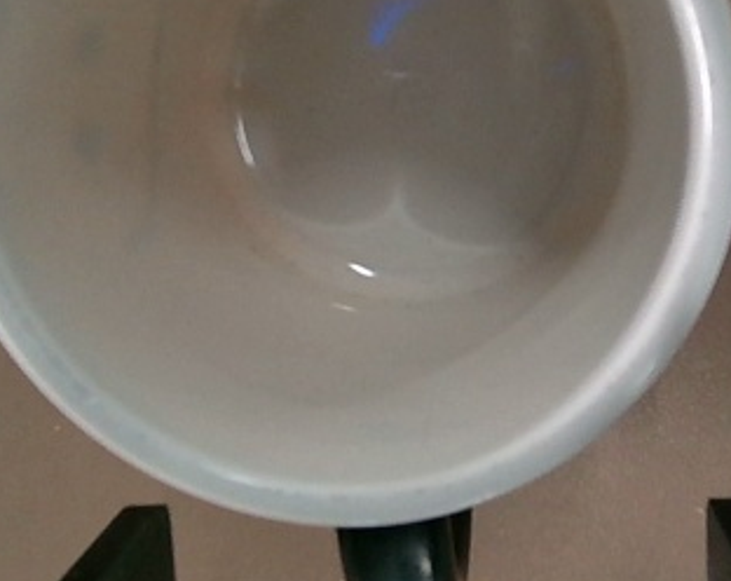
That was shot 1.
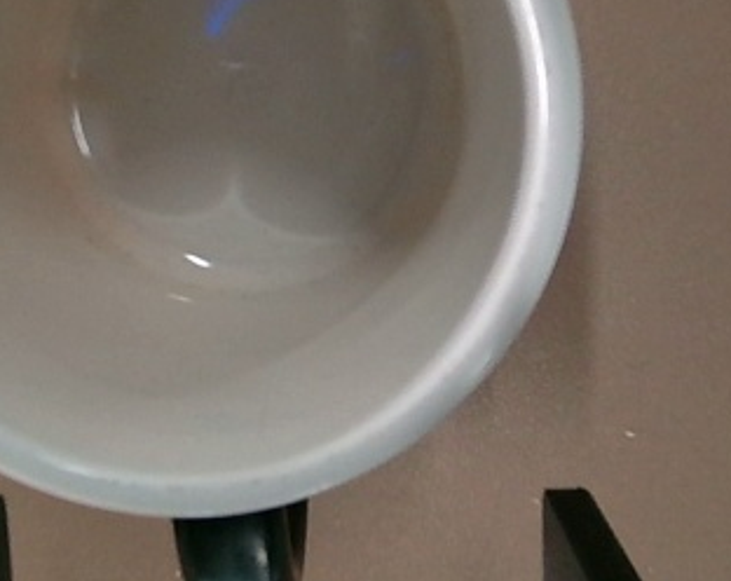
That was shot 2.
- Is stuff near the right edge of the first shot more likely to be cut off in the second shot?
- no
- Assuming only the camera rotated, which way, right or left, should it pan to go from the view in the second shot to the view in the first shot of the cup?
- left
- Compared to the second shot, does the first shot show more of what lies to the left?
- yes
